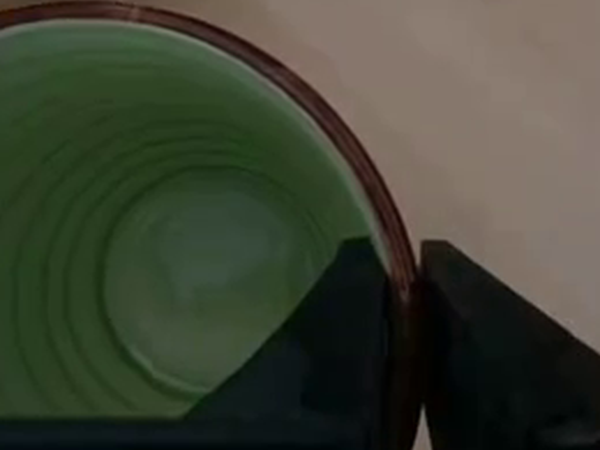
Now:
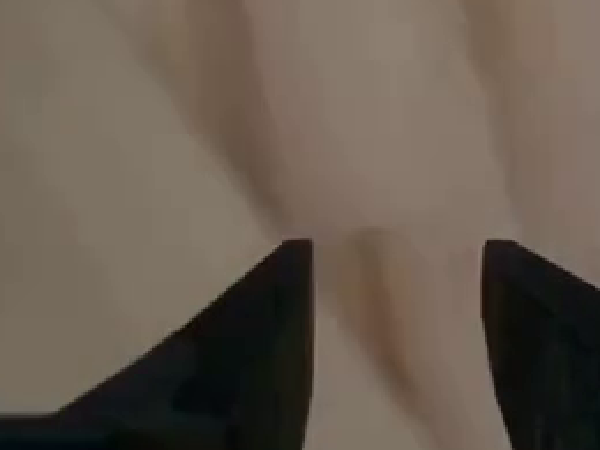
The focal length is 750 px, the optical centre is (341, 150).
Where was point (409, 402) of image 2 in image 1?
out of view
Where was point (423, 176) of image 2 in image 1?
out of view
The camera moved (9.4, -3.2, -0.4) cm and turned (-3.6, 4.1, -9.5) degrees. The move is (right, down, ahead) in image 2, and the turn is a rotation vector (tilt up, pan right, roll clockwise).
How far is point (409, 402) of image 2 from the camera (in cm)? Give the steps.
Match in image 1: out of view, so can't triangulate
Depth ≈ 36.5 cm
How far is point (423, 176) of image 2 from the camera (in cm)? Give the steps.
Match in image 1: out of view, so can't triangulate
Depth ≈ 37.7 cm
